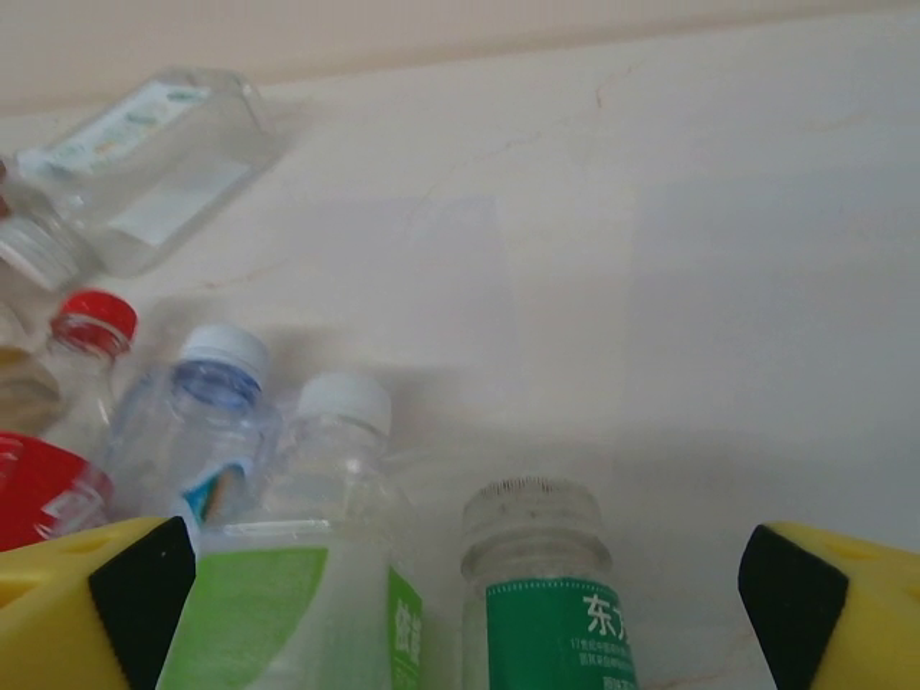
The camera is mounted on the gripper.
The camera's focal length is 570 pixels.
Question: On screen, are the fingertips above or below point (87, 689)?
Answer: above

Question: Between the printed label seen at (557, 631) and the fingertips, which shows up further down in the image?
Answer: the printed label seen at (557, 631)

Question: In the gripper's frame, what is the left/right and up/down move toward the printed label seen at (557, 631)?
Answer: 2.1 cm to the right; 4.1 cm down

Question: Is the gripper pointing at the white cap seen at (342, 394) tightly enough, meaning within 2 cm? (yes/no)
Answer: no

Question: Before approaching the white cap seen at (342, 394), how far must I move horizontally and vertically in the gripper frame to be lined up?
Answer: 4.0 cm to the left; 2.6 cm down

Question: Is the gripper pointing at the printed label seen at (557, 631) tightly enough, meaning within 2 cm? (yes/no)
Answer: no

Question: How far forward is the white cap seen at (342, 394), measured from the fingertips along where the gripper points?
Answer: 9.0 cm

